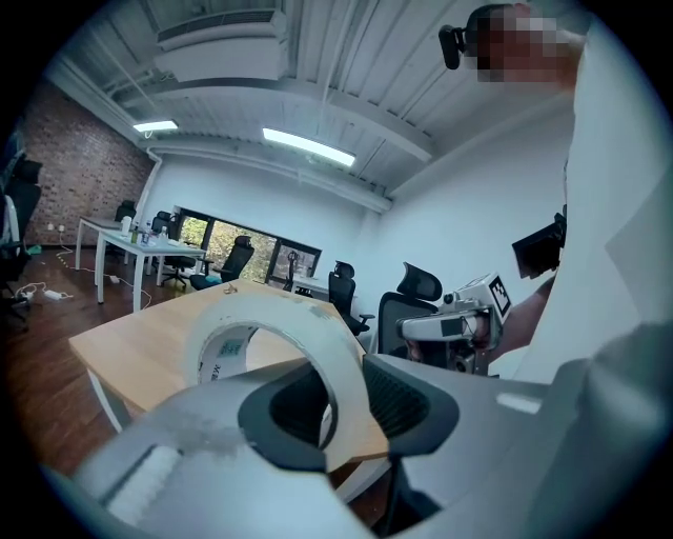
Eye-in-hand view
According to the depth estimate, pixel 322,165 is 242 cm from the camera.
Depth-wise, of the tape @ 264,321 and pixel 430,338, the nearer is the tape @ 264,321.
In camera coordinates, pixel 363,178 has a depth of 270 cm.
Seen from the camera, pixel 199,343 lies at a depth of 8 cm.
